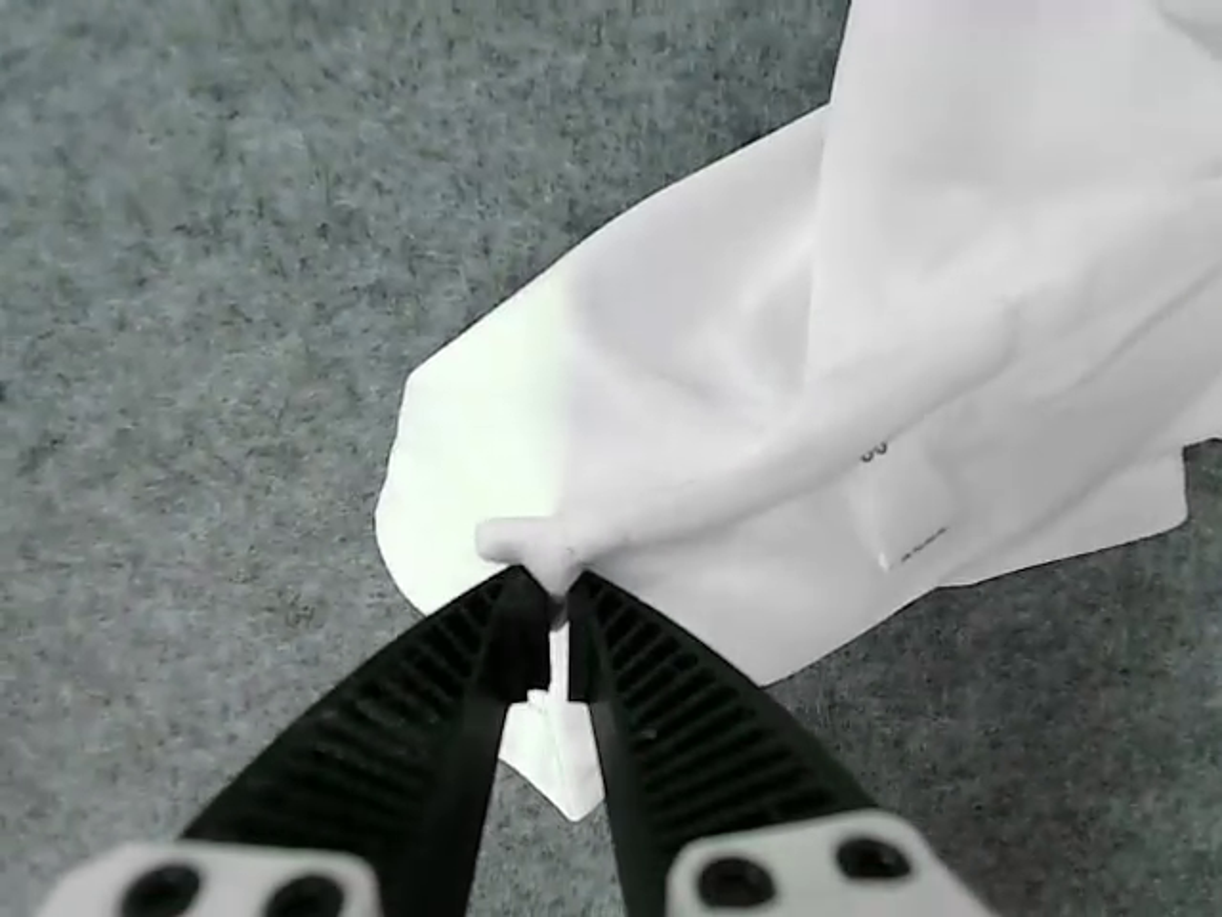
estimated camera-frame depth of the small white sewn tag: 15.5cm
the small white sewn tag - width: 1.6cm
